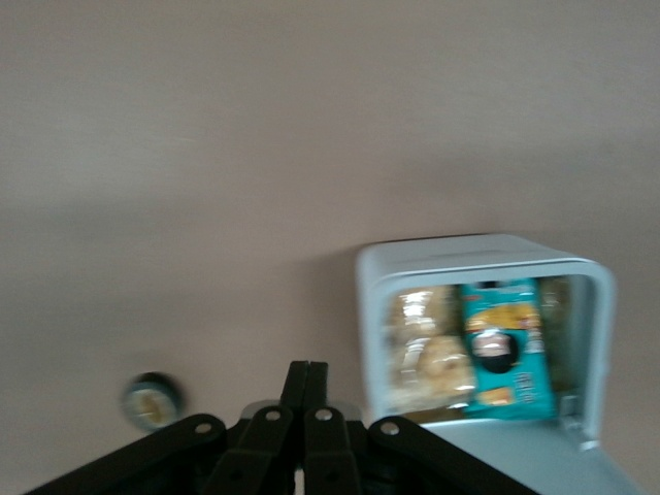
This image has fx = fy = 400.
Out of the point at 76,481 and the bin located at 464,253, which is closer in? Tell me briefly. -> Closer: the point at 76,481
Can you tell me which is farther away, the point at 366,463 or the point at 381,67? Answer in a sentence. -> The farther one is the point at 381,67.
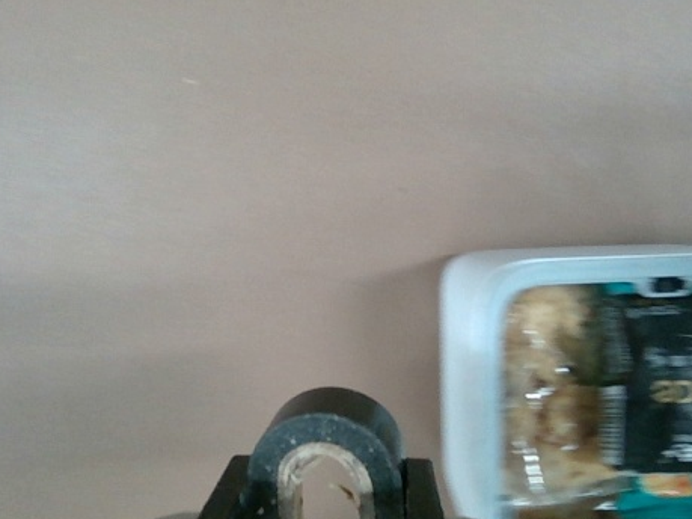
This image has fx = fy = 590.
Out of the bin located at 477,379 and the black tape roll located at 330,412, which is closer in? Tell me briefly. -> Closer: the black tape roll
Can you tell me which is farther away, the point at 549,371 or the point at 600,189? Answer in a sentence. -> The farther one is the point at 600,189.
